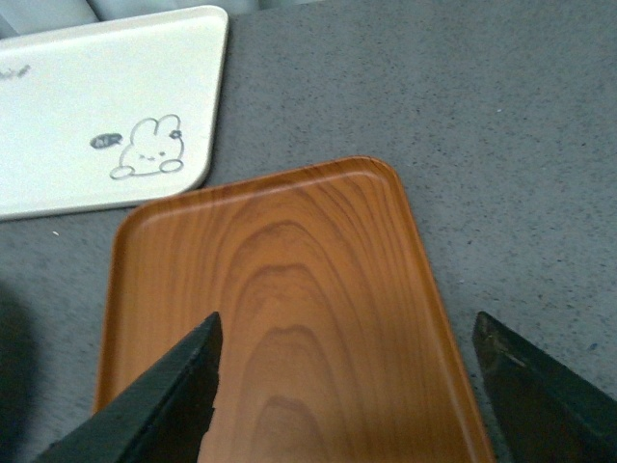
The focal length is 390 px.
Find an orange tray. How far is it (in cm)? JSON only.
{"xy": [341, 366], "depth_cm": 22.8}
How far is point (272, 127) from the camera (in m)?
0.344
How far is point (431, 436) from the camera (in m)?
0.204
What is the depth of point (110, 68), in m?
0.423
